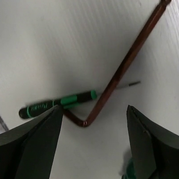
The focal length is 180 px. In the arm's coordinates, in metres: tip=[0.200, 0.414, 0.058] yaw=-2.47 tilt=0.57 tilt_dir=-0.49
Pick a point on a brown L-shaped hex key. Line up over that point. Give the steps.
Brown L-shaped hex key: pixel (124, 65)
Going straight down, the gripper lands at: (105, 92)
Gap right in the image ≈ 0.018 m
Gap up in the image ≈ 0.031 m
Image right, in the arm's axes = (cos(yaw), sin(yaw)) = (cos(-2.47), sin(-2.47)) = (-0.783, -0.622)
Image up, in the arm's axes = (-sin(yaw), cos(yaw)) = (0.622, -0.783)
Move = gap right * image right + gap up * image up = 0.018 * (-0.783, -0.622) + 0.031 * (0.622, -0.783) = (0.005, -0.035) m
New position = tip + move = (0.200, 0.414) + (0.005, -0.035) = (0.205, 0.379) m
Length of the move = sqrt(0.005^2 + (-0.035)^2) = 0.035 m
Lined up already (within 0.02 m)? 0.035 >= 0.02, so no
